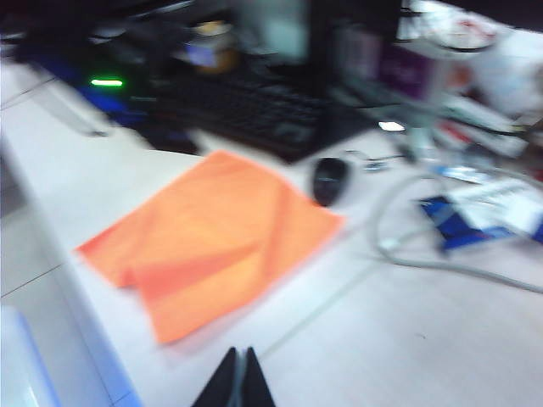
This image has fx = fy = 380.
Should the TCP slide left or right to align with the green light?
Options: right | left
left
What forward distance along the tool axis separates the fingertips from the green light?
Options: 464 mm | 283 mm | 172 mm | 105 mm
283 mm
